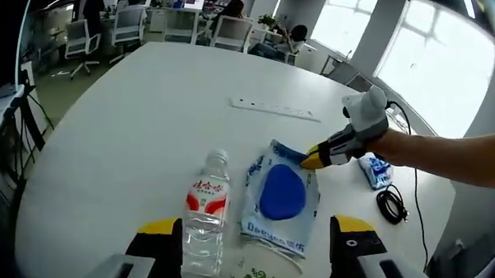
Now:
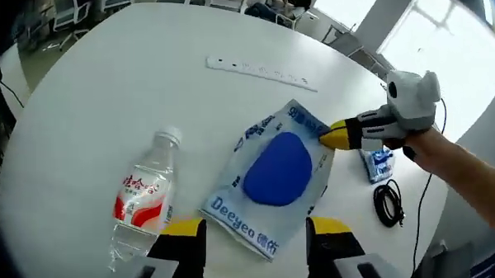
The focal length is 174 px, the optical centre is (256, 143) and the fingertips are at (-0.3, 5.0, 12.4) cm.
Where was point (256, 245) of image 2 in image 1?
[290, 248]
